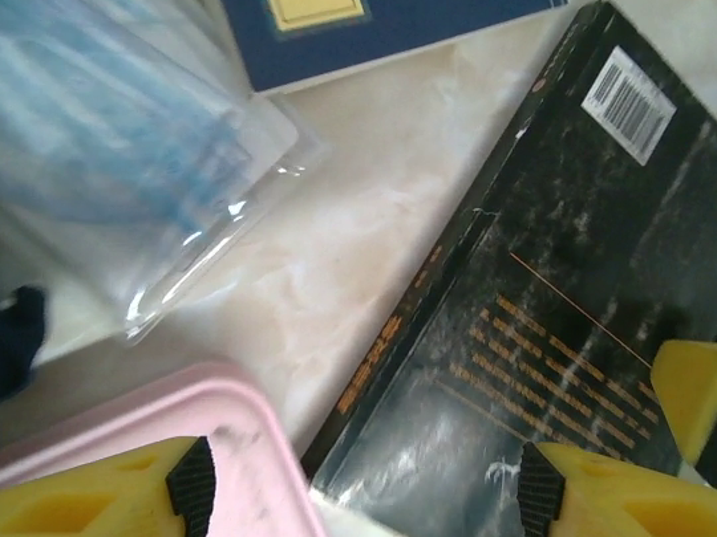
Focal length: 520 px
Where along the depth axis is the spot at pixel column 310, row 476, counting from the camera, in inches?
Somewhere near 6.7 inches.
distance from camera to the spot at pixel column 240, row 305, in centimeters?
16.9 centimeters, roughly.
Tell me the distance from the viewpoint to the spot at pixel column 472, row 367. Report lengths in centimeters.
18.3 centimeters from the camera.
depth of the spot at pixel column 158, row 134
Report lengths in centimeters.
Maybe 15.7 centimeters.
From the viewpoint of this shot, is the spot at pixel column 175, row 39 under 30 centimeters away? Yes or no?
yes
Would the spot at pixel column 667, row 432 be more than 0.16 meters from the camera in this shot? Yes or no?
yes
